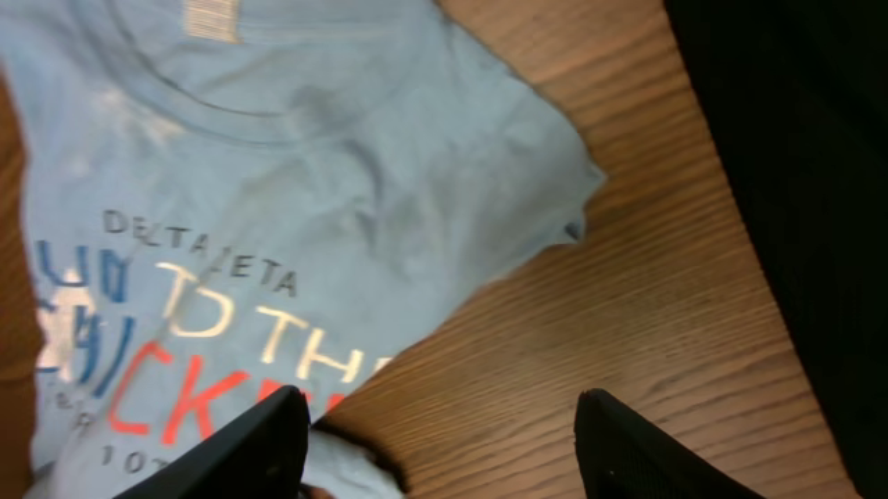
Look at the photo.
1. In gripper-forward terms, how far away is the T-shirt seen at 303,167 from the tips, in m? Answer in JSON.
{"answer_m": 0.167}
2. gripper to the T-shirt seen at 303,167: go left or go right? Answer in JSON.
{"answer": "left"}
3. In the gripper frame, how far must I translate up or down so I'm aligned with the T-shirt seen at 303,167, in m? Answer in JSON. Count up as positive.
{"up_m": 0.010}
